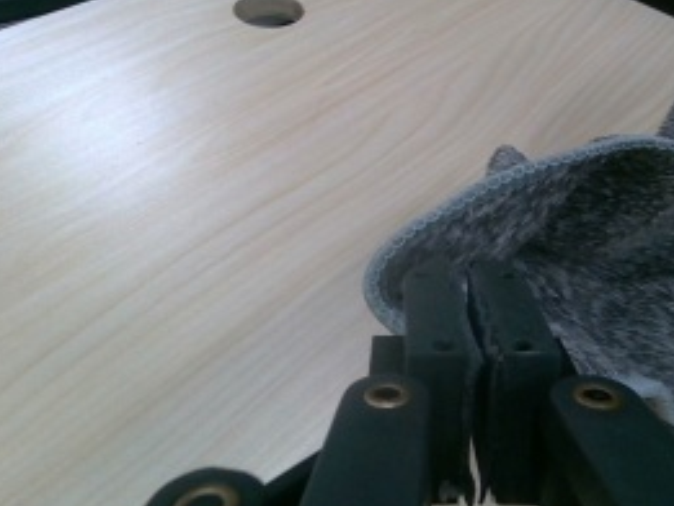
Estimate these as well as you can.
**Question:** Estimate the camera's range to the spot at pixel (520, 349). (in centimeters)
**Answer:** approximately 7.8 centimeters

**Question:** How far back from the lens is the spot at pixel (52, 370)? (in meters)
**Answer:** approximately 0.232 meters

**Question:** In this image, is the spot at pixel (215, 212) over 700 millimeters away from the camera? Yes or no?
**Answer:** no

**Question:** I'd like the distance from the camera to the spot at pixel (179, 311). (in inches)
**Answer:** approximately 9.9 inches

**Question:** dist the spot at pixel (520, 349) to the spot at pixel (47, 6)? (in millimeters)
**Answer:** approximately 1063 millimeters

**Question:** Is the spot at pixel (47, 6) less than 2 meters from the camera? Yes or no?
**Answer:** yes

